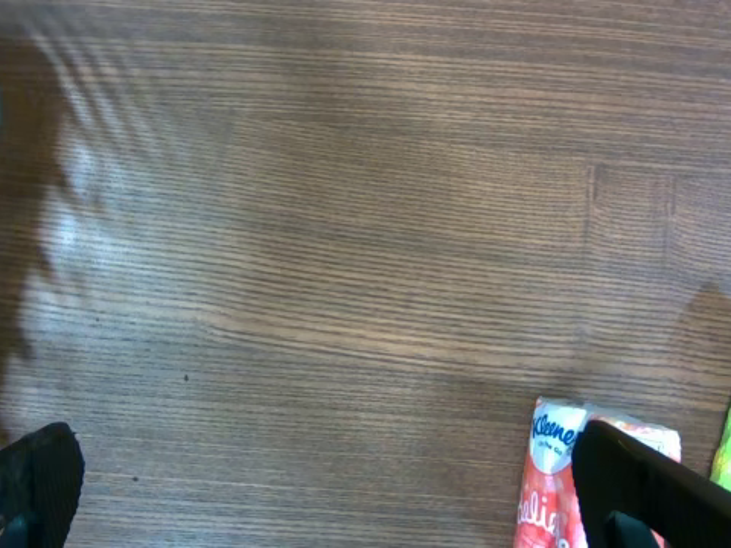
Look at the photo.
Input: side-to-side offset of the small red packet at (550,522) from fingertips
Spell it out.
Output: Three inches to the right
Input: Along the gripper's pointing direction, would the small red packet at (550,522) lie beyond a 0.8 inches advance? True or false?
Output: True
